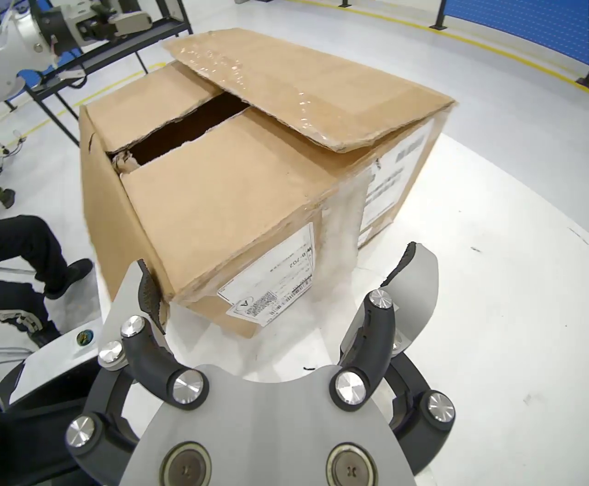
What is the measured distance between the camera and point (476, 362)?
0.20 m

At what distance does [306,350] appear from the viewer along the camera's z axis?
0.763 feet

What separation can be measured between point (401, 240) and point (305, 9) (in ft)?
13.12

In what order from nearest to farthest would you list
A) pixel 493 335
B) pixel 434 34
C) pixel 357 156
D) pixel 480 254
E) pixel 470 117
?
pixel 357 156
pixel 493 335
pixel 480 254
pixel 470 117
pixel 434 34

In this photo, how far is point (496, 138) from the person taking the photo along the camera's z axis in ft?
3.93

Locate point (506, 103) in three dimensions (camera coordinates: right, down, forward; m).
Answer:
(1.582, -0.936, 1.340)

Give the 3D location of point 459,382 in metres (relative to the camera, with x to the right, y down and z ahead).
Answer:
(0.173, 0.138, 0.195)

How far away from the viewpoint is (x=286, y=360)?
0.758 ft

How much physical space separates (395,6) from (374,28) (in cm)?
58.9

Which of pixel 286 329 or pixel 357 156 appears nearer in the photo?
pixel 357 156

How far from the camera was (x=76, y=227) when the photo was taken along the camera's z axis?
137.0 cm

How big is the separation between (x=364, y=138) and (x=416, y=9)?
3.55 meters

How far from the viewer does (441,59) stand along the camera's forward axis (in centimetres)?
171.8

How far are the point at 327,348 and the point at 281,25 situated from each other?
3571 mm

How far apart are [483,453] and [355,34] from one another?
313.4 cm

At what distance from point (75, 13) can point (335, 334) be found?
1.757 ft

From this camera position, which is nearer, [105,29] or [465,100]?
[105,29]

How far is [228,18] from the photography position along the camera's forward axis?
2.98m

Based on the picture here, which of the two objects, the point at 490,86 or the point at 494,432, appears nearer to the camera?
the point at 494,432

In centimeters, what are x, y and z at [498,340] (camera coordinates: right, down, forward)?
(22.5, 10.4, 20.5)

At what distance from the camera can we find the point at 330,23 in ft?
7.87

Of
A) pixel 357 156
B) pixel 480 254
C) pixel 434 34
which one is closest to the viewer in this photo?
pixel 357 156

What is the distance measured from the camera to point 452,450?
0.561 feet
